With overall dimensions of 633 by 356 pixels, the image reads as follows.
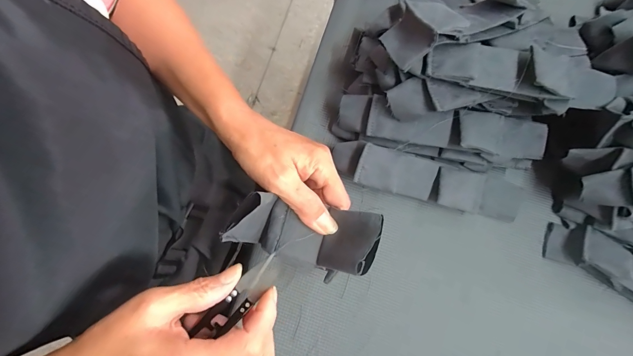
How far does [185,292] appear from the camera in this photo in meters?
0.181

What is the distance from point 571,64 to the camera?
29.5cm

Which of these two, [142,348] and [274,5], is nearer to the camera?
[142,348]

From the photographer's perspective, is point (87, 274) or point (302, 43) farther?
point (302, 43)

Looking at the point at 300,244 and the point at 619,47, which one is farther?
the point at 619,47

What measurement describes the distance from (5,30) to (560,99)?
1.336 ft

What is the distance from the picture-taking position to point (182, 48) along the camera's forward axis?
25.1 cm

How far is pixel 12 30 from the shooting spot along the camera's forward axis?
0.131 m

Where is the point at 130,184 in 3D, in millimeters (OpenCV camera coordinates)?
(-120, 4, 192)

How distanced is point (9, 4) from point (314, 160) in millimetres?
171

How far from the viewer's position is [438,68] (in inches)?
11.02

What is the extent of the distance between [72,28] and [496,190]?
402 mm

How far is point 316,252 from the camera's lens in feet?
0.715

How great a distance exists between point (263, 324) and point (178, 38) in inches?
9.36

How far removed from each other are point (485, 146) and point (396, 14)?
0.581ft

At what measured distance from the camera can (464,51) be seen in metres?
0.286

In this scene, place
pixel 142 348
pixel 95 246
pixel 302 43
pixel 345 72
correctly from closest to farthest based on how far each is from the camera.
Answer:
1. pixel 142 348
2. pixel 95 246
3. pixel 345 72
4. pixel 302 43

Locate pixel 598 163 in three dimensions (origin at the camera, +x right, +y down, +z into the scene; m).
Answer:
(0.295, -0.015, 0.307)

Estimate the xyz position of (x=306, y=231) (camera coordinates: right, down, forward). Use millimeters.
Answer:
(-7, 40, 221)

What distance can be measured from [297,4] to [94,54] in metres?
1.599

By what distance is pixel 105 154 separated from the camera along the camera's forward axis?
17.3cm

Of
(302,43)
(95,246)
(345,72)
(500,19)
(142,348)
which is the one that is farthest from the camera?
(302,43)

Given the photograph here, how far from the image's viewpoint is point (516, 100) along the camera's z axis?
12.24 inches
